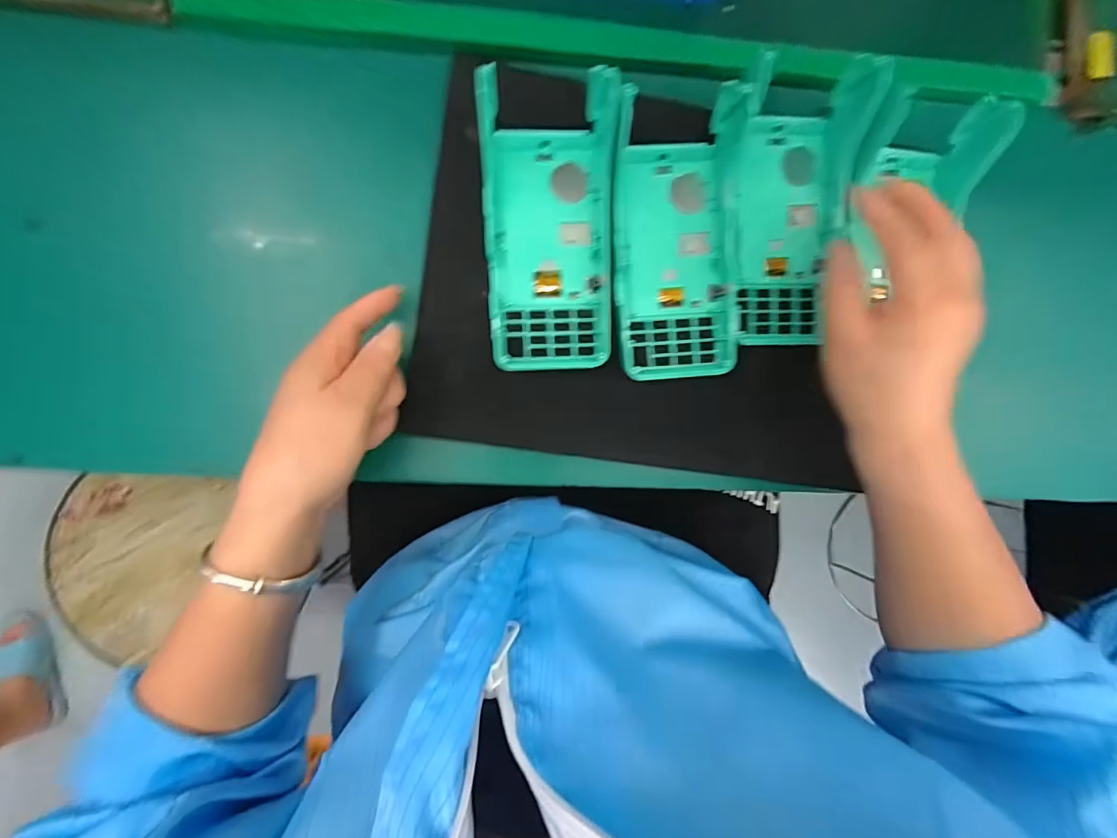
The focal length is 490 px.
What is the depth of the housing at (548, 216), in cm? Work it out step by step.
Edges: (589, 69), (587, 369)
Physical size ~ 18.6 cm
Size in the image = sqrt((589 - 587)**2 + (369 - 69)**2) = 300 px
Depth = focal length * physical size / size in the image = 490 * 18.6 / 300 = 30.4 cm
